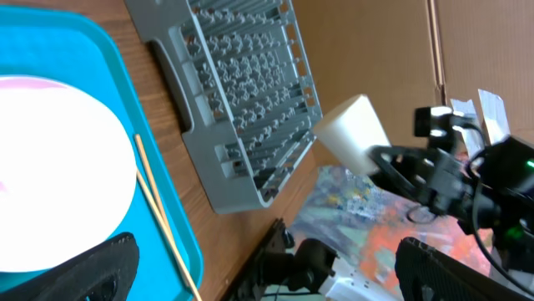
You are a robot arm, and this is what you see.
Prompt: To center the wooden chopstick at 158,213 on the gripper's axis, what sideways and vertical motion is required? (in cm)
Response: 15.4 centimeters left, 17.6 centimeters down

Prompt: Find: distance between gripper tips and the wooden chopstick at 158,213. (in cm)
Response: 33.1 centimeters

